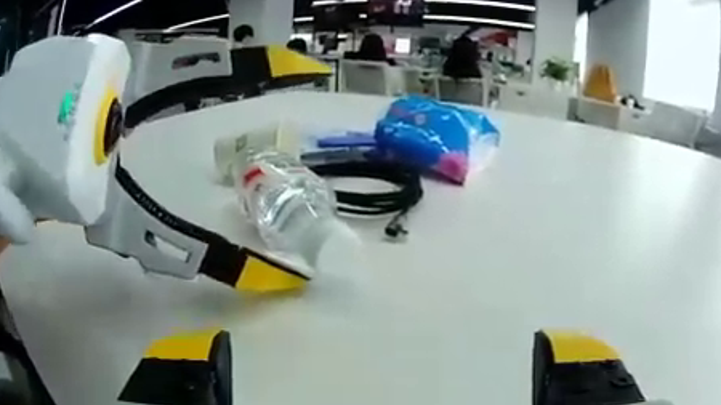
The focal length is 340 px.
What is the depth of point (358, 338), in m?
0.173
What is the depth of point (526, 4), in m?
5.099
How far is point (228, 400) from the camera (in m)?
0.083
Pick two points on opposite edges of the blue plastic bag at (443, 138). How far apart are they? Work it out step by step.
True size ≈ 14.4 cm
Opposite edges: (384, 117), (488, 155)
Size in the image = √((488 - 384)² + (155 - 117)²) = 111 px
